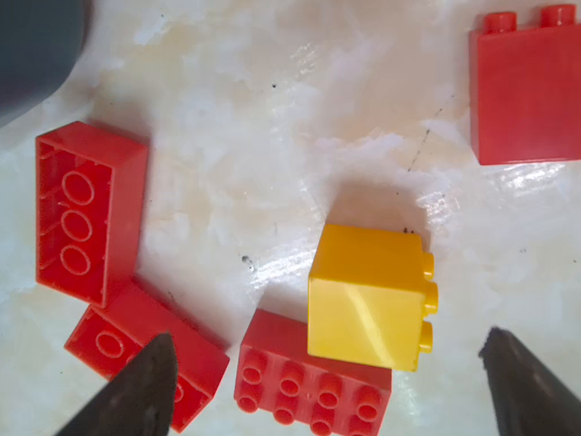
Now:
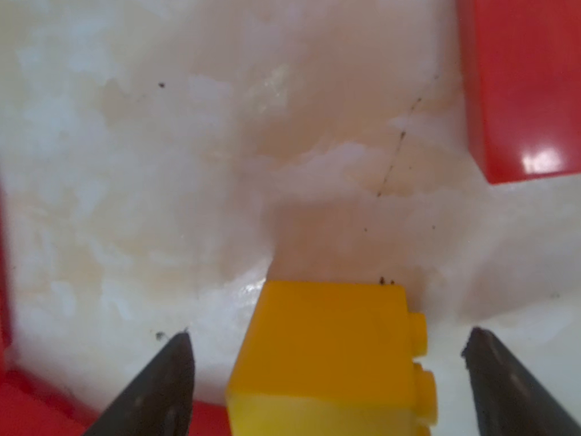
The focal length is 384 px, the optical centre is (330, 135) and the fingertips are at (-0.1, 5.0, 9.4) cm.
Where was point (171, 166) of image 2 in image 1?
[271, 139]
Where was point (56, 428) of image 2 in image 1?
[166, 316]
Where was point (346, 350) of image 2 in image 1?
[382, 263]
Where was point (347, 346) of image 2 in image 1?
[382, 261]
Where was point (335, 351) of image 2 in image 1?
[375, 263]
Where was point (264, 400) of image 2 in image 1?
[331, 284]
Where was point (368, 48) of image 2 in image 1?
[410, 74]
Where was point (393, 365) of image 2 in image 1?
[413, 274]
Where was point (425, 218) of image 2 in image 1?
[438, 188]
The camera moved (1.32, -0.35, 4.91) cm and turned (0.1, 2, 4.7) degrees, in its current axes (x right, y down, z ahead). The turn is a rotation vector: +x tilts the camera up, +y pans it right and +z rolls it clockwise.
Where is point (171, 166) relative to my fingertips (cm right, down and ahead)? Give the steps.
Match in image 1: (271, 139)
Lens distortion: small
Corrected for the turn = (271, 139) rotated by (-0.1, -2, -4.7) degrees = (258, 145)
Shift in x = 258 - 171 = 87 px
Pixels from centre = 258 - 330 = -72 px
Depth = (focal length * move right - pixels from centre * move ahead) / shift = (384 * 1.32 - (-72) * 4.91) / 87 = (506.88 - (-353.52)) / 87 = 860.4 / 87 = 9.9 cm
Right of the camera = (x - centre x) * depth / focal length = (171 - 330) * 9.9 / 384 = -4.1 cm
Down from the camera = (y - centre y) * depth / focal length = (166 - 135) * 9.9 / 384 = 0.8 cm
Offset = (right, down, depth) - fingertips = (-4.1, 0.8, 9.9) - (-0.1, 5.0, 9.4) = (-4.0, -4.2, 0.5) cm
Between the fingers? no
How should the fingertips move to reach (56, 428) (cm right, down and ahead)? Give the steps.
Match in image 1: (166, 316)
Lens distortion: small
Corrected for the turn = (166, 316) rotated by (-0.1, -2, -4.7) degrees = (166, 333)
Shift in x = 166 - 56 = 110 px
Pixels from centre = 166 - 330 = -164 px
Depth = (focal length * move right - pixels from centre * move ahead) / shift = (384 * 1.32 - (-164) * 4.91) / 110 = (506.88 - (-805.24)) / 110 = 1312.12 / 110 = 11.9 cm
Right of the camera ≈ -8.5 cm
Down from the camera ≈ 8.5 cm
Offset = (right, down, depth) - fingertips = (-8.5, 8.5, 11.9) - (-0.1, 5.0, 9.4) = (-8.4, 3.5, 2.5) cm
Between the fingers? no
